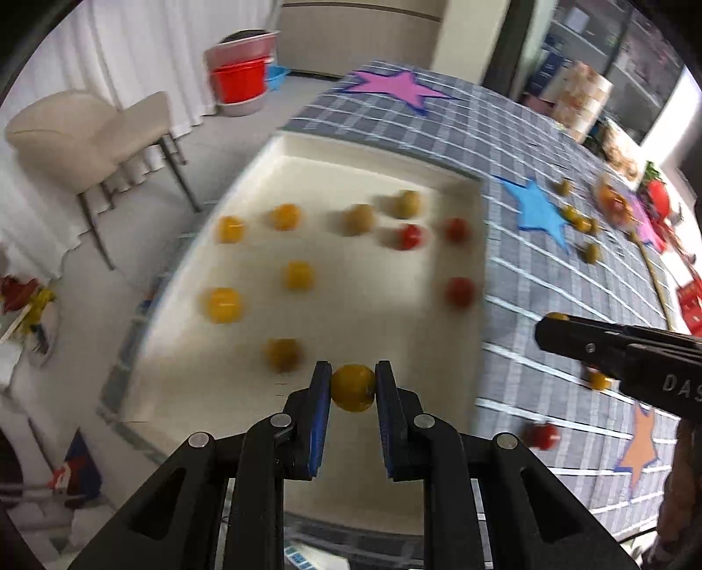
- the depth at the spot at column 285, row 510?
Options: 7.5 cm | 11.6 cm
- 11.6 cm
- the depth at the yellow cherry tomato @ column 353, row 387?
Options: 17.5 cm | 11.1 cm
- 11.1 cm
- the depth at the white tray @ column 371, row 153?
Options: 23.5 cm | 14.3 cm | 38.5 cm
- 23.5 cm
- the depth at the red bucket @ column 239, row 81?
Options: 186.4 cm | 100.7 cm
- 100.7 cm
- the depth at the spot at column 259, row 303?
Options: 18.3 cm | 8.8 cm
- 18.3 cm
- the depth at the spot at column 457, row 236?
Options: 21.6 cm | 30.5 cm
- 21.6 cm
